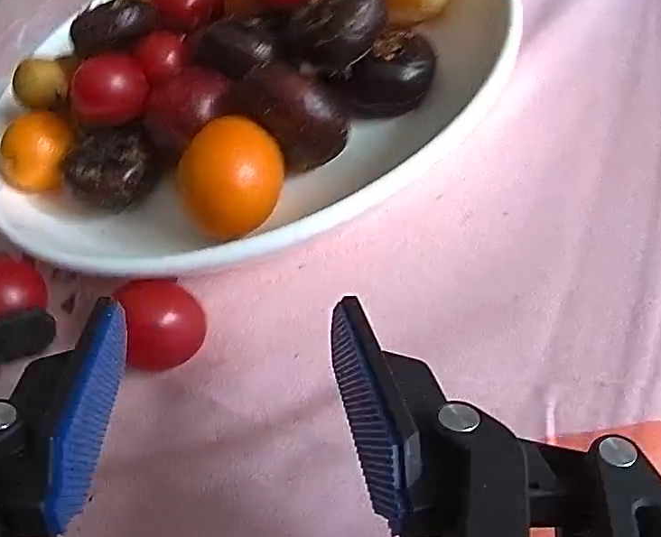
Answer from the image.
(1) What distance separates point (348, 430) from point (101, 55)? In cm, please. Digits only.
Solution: 16.4
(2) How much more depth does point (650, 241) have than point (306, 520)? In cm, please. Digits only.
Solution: 2.2
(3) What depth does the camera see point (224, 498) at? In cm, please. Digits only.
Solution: 14.0
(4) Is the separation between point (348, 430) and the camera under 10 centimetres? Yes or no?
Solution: no
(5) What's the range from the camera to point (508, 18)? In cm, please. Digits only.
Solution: 18.1
